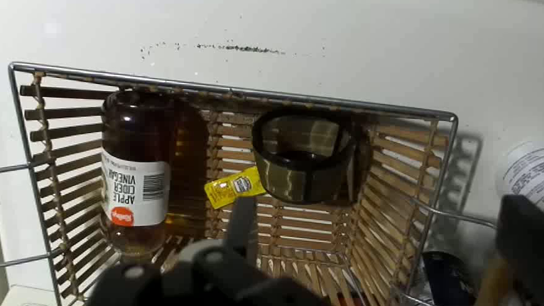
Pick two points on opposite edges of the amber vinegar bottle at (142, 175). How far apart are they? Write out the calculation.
Real span ≈ 6.1 cm
Edge pixels: (102, 175), (170, 176)
Span in the image = sqrt((170 - 102)^2 + (176 - 175)^2) = 68 px
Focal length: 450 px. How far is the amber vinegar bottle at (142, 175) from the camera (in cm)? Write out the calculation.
Distance from the camera = focal length * real span / span in the image = 450 * 6.1 / 68 = 40.4 cm
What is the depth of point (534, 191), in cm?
40.2
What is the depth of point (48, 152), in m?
0.408
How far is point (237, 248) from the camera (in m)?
0.124
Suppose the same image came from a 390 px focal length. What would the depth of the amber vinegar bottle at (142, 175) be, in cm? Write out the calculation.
Distance from the camera = focal length * real span / span in the image = 390 * 6.1 / 68 = 35.0 cm
